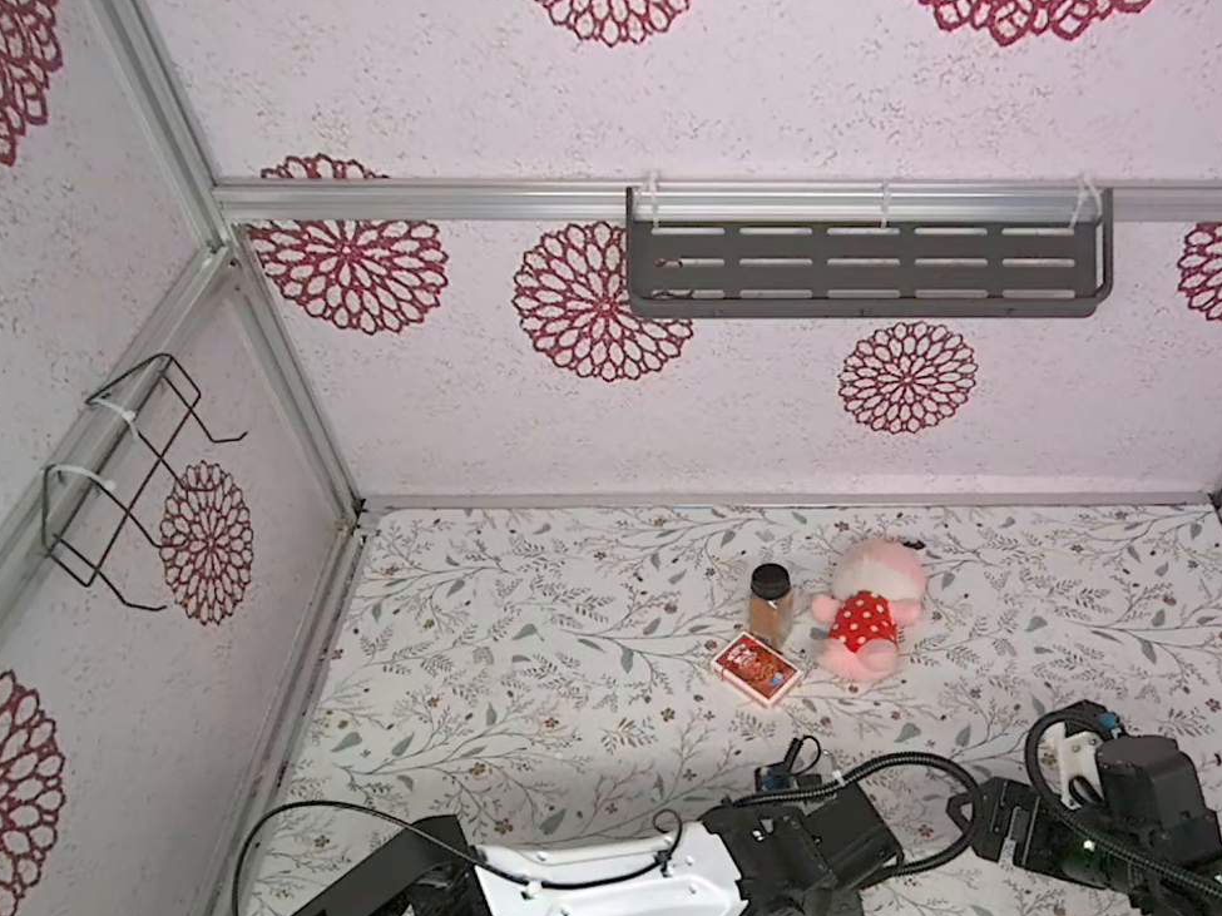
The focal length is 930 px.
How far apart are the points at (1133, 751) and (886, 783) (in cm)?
35.1
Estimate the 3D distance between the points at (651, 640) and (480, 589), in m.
0.23
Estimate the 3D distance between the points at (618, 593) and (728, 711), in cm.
21.9
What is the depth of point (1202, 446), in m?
1.23
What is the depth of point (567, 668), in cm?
107.0
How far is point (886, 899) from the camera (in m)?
0.90
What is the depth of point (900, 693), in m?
1.05
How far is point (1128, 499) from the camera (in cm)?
127.1
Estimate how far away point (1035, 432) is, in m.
1.22
